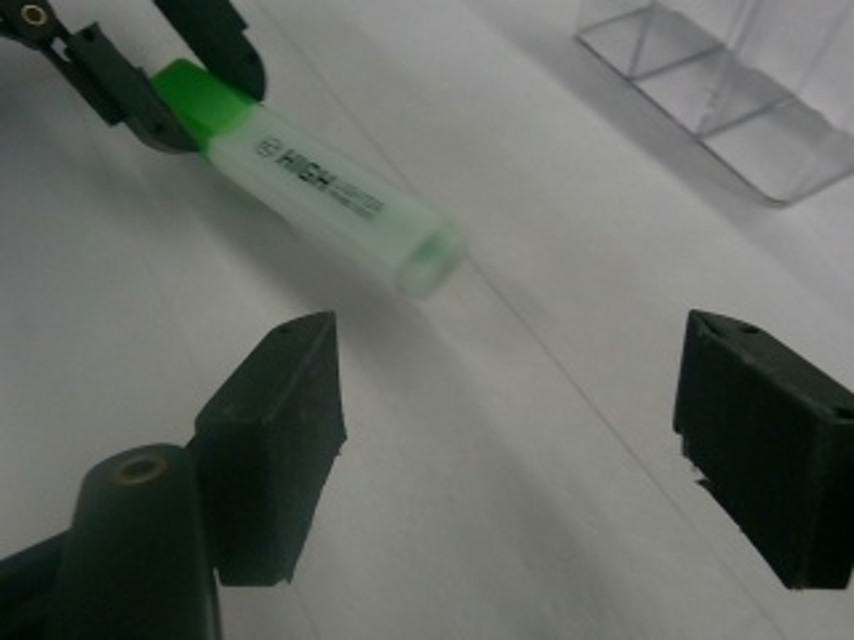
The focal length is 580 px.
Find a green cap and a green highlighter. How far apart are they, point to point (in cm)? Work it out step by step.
Green cap: pixel (209, 105), depth ~ 17.3 cm
Green highlighter: pixel (342, 206), depth ~ 15.4 cm
Gap across the image ~ 5.5 cm
Depth gap = 17.3 - 15.4 = 1.9 cm
Total distance = sqrt(gap across the image**2 + depth gap**2) = sqrt(5.5**2 + 1.9**2) = 5.8 cm
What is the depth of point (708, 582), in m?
0.143
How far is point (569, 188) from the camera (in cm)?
21.5
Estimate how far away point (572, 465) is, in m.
0.158
